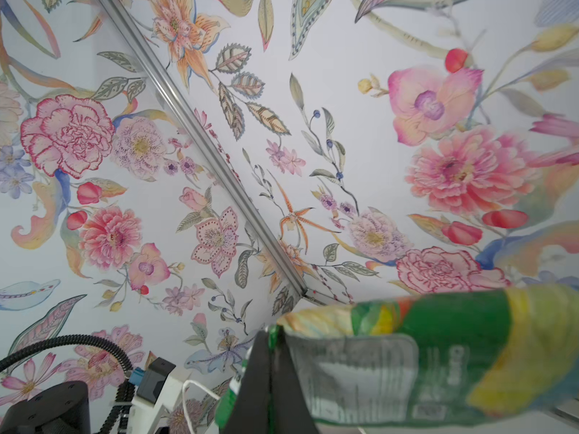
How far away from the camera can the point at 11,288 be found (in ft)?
1.36

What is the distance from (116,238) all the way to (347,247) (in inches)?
20.18

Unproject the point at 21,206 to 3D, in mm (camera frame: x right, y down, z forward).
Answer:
(-512, -18, 417)

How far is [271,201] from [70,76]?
498mm

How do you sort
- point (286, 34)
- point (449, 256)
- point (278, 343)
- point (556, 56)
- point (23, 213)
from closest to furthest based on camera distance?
1. point (278, 343)
2. point (556, 56)
3. point (286, 34)
4. point (449, 256)
5. point (23, 213)

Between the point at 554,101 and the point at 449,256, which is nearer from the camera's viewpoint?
the point at 554,101

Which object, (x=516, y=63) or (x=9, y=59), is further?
(x=9, y=59)

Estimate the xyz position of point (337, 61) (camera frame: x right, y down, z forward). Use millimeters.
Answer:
(58, -180, 298)

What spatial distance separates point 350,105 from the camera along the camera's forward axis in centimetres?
32.6

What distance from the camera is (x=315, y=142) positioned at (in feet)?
1.33

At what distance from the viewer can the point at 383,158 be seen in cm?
34.8

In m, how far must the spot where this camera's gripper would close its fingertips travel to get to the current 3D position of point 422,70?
0.28

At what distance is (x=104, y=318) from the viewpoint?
510 millimetres

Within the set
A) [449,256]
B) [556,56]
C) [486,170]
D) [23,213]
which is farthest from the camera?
[23,213]

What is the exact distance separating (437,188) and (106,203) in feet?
2.02

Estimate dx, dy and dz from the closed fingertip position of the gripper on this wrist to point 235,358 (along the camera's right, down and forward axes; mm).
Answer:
(-151, 336, 614)

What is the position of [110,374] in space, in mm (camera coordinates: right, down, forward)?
(-402, 329, 524)

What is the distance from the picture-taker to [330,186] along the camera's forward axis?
451 millimetres

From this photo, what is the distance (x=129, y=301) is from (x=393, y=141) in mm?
613

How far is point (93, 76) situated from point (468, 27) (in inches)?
25.42

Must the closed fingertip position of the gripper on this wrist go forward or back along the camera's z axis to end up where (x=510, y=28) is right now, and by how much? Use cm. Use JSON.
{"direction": "forward", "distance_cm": 10.8}

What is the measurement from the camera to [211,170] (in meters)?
0.64

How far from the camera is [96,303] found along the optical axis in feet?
1.64

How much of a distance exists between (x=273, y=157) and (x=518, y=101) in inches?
14.15

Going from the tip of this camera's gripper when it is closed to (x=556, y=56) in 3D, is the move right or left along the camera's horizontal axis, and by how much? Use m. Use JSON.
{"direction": "right", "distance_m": 0.213}

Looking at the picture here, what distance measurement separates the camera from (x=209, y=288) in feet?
2.15

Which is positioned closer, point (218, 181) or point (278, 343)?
point (278, 343)
